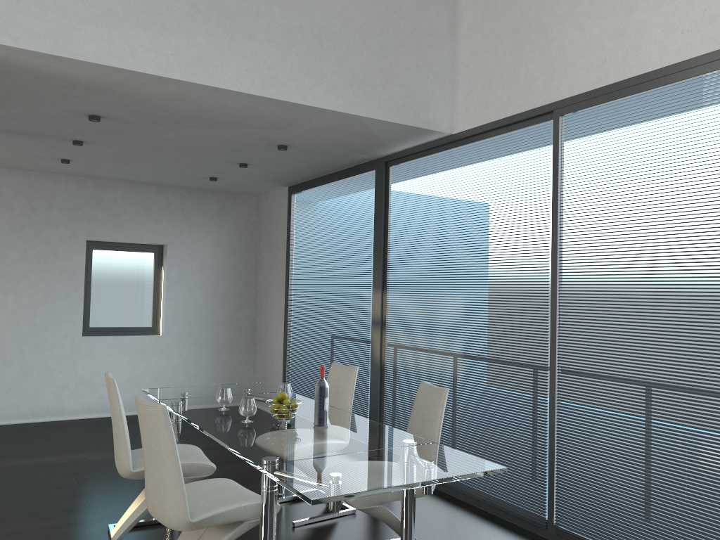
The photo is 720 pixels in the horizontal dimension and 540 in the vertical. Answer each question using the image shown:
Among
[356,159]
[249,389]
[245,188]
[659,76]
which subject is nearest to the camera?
[659,76]

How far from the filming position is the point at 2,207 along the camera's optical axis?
659cm

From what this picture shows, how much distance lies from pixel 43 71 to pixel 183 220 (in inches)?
159

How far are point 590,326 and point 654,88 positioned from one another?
1.35 metres

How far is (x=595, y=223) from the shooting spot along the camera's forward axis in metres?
3.61

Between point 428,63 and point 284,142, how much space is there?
133cm

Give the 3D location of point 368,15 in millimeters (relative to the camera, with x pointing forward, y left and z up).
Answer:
(4378, -62, 1790)

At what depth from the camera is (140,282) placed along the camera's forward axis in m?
7.51

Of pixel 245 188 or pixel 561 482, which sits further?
pixel 245 188

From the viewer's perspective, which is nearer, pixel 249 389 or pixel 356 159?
pixel 249 389

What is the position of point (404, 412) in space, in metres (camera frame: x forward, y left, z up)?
(5.13, -0.37, -1.17)

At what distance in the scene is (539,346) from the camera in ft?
12.9

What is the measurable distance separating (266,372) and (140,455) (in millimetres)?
3927

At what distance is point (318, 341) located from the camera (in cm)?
648

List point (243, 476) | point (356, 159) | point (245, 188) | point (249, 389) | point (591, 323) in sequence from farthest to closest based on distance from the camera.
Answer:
1. point (245, 188)
2. point (356, 159)
3. point (243, 476)
4. point (249, 389)
5. point (591, 323)

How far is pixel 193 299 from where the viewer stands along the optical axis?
7621mm

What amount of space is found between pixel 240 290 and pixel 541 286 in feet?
15.7

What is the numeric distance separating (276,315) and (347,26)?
397 cm

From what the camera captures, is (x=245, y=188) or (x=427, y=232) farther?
(x=245, y=188)

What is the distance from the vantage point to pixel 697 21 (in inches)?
123

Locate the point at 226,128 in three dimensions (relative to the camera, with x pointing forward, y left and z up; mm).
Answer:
(4751, 1015, 1080)

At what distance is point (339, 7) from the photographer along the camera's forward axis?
4.26 meters

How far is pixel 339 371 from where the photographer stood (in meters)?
4.42
